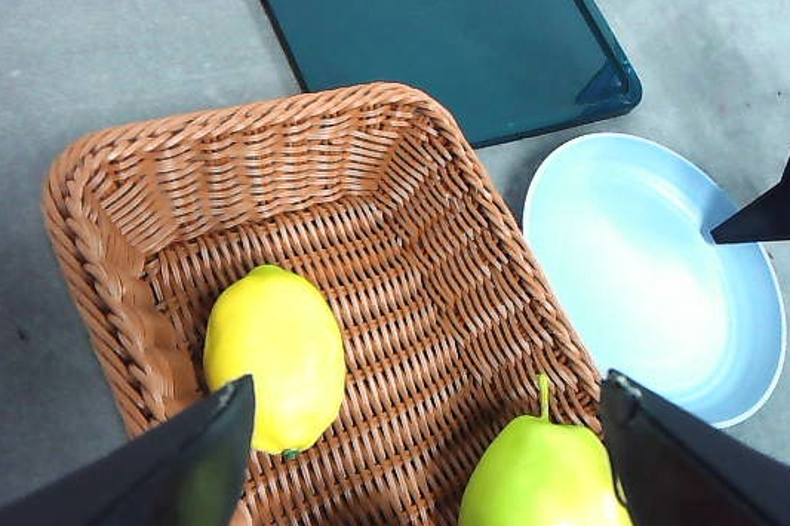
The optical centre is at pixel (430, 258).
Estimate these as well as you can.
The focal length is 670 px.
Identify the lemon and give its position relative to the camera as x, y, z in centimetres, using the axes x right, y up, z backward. (-6.0, -3.9, -26.2)
